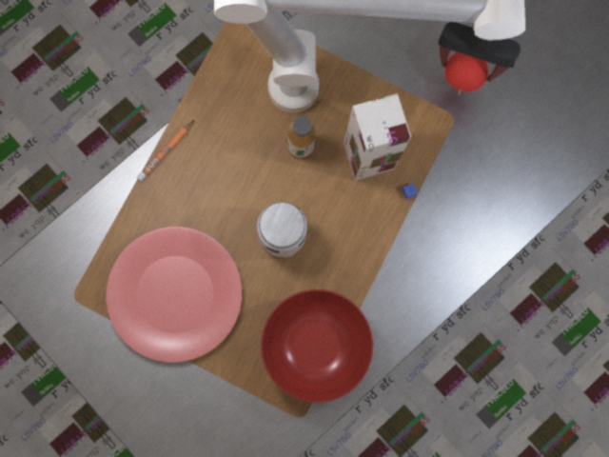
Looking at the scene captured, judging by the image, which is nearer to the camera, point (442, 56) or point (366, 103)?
point (366, 103)

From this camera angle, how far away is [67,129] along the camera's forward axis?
7.411 ft

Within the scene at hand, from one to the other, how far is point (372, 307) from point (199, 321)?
11.56 inches

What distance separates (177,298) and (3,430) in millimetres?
856

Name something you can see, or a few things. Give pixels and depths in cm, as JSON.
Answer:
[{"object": "box", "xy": [376, 136], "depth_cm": 136.3}, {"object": "plate", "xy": [173, 294], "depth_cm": 154.0}]

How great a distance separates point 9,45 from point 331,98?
1070mm

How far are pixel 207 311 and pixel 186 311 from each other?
3.7cm

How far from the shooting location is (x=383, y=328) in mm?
1542

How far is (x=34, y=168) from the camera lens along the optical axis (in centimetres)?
224.1

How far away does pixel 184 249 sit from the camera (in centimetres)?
154.8

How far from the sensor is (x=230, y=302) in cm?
153.2

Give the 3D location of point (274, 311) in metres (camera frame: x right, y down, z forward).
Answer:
(-0.049, 0.135, 1.481)

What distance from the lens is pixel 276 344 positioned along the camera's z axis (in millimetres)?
1513

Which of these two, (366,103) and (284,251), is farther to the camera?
(284,251)

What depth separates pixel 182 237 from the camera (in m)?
1.547

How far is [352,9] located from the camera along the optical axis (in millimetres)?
1182

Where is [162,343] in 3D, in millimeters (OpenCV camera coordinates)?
(-237, 191, 1520)
